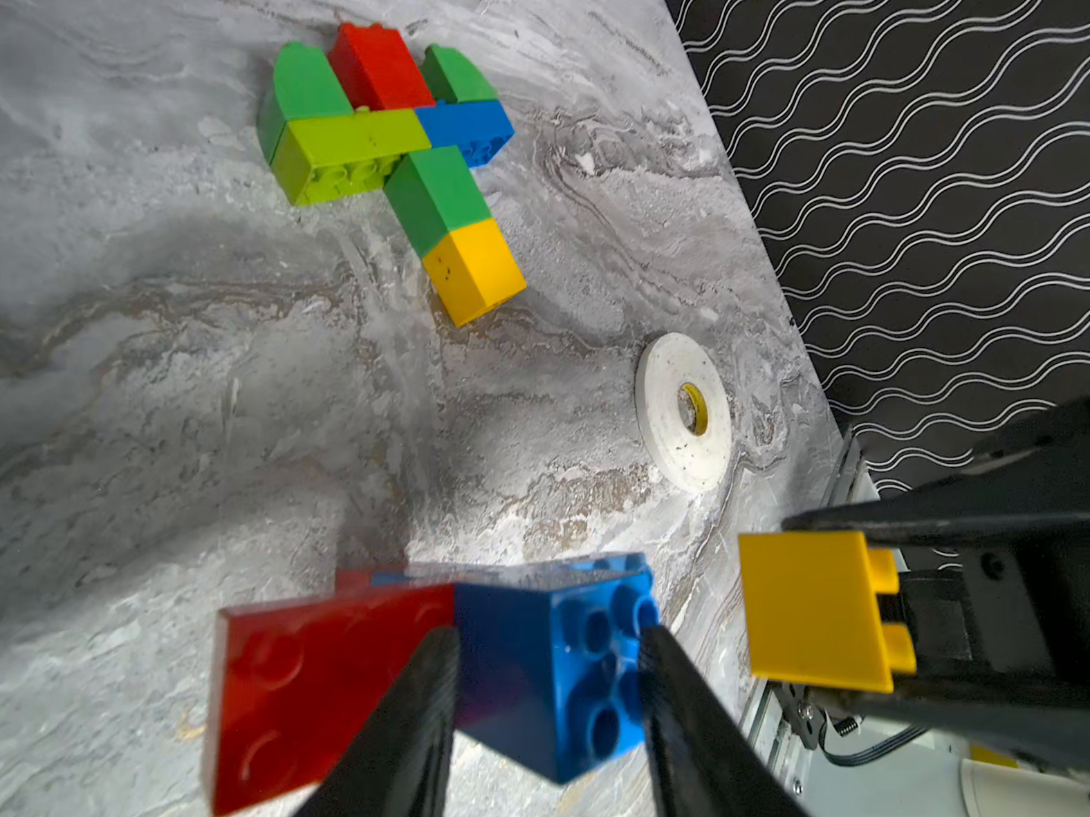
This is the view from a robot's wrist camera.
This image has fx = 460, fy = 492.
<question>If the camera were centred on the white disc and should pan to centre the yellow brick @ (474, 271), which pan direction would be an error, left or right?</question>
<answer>right</answer>
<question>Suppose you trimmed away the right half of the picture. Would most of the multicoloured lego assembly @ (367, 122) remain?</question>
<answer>yes</answer>
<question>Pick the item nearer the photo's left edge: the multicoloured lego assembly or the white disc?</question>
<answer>the multicoloured lego assembly</answer>
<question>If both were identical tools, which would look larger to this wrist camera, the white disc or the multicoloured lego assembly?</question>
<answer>the multicoloured lego assembly</answer>
